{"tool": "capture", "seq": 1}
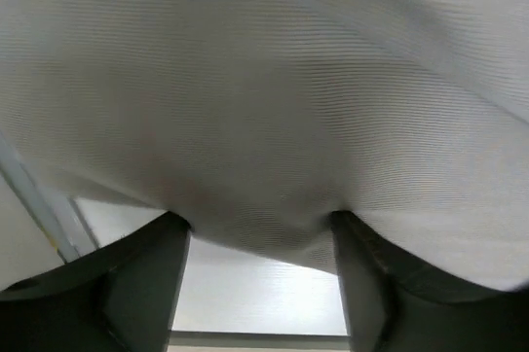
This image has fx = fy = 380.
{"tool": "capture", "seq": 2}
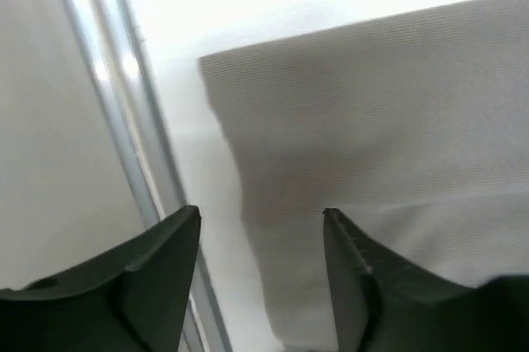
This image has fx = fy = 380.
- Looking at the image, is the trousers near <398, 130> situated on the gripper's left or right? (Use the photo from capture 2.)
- Right.
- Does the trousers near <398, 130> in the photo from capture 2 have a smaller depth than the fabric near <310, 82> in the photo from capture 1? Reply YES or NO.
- NO.
